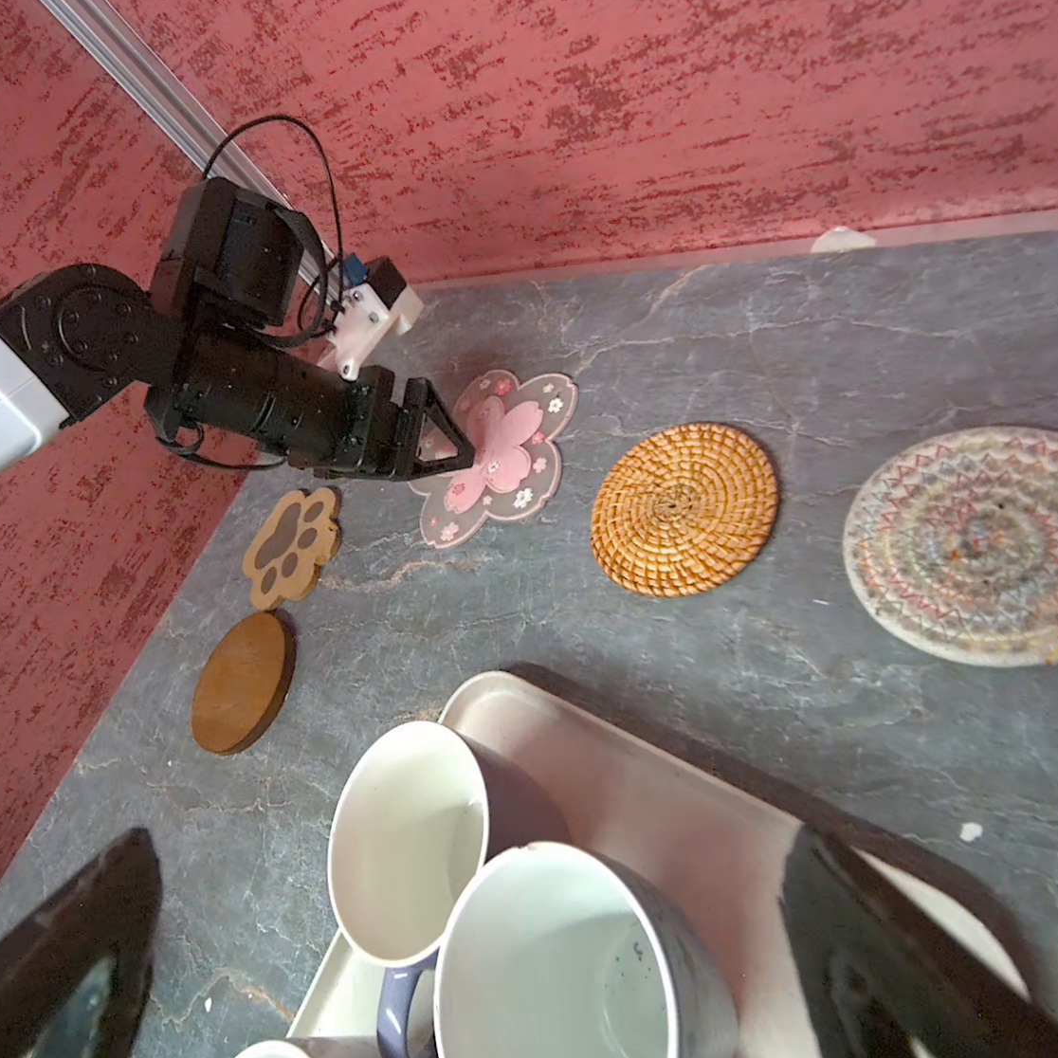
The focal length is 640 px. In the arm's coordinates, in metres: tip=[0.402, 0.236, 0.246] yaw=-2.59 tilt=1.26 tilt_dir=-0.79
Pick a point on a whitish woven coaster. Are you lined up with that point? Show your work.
Whitish woven coaster: at (1007, 534)
Going straight down, the gripper lands at: (811, 1001)
Gap right in the picture ~ 0.130 m
Gap up in the picture ~ 0.140 m
Picture right, in the arm's axes = (cos(yaw), sin(yaw)) = (cos(-2.59), sin(-2.59)) = (-0.852, -0.524)
Picture up, in the arm's axes = (-sin(yaw), cos(yaw)) = (0.524, -0.852)
Move = gap right * picture right + gap up * picture up = 0.130 * (-0.852, -0.524) + 0.140 * (0.524, -0.852) = (-0.037, -0.187) m
New position = tip + move = (0.402, 0.236) + (-0.037, -0.187) = (0.365, 0.049) m
Distance to move = sqrt((-0.037)**2 + (-0.187)**2) = 0.191 m
Lined up (within 0.02 m)? 0.191 >= 0.02, so no
